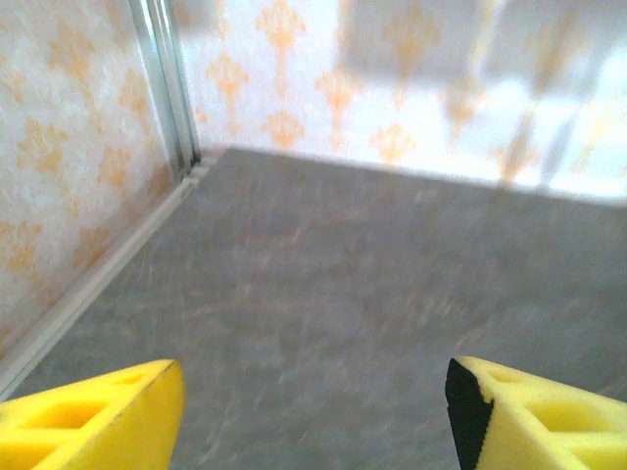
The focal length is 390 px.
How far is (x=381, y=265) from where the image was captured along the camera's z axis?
369mm

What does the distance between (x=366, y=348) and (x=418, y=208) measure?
20.0 cm

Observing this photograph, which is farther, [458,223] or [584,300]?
[458,223]

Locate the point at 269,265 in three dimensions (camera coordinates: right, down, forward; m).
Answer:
(-0.037, 0.029, 0.368)

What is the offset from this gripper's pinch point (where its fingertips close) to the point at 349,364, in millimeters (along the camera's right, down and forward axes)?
(29, 63, 197)

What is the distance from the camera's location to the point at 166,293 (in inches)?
13.45

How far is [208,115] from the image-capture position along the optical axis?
1.723 feet

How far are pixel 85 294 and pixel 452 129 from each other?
0.426 meters

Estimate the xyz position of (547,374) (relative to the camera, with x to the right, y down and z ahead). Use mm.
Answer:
(178, 103, 285)

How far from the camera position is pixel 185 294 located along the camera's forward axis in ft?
1.122

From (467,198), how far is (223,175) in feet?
0.981

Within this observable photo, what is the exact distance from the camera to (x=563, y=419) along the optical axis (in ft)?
0.230

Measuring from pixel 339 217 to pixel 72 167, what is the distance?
28.0 cm

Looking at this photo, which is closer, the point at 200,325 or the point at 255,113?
the point at 200,325

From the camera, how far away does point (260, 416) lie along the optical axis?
26.1 centimetres

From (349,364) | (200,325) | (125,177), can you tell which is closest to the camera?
(349,364)

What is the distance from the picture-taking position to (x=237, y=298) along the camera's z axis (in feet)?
1.110

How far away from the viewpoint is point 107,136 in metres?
0.425

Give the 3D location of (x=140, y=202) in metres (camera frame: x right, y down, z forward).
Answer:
(-0.219, -0.044, 0.501)

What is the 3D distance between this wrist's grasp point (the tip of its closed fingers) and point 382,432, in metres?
0.192

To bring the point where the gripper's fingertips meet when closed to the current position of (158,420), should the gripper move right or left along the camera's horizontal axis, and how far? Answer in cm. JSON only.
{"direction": "left", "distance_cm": 3.4}

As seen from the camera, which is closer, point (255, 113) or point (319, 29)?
point (319, 29)

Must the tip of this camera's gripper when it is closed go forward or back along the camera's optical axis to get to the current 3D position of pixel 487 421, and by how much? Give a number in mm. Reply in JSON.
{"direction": "back", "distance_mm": 22}

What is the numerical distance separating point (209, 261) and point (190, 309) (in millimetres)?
58

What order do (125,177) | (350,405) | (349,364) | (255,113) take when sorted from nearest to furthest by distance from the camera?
(350,405) → (349,364) → (125,177) → (255,113)

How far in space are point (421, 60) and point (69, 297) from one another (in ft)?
1.425

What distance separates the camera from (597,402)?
0.067 m
